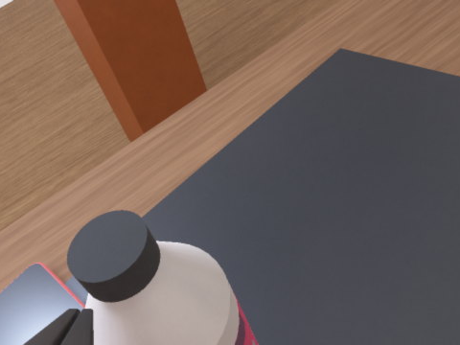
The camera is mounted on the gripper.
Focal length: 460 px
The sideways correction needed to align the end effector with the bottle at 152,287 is 1.4 cm right.
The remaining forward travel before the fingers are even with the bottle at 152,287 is 4.4 cm.
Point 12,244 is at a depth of 40.2 cm.
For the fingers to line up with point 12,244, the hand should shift 12.7 cm left.
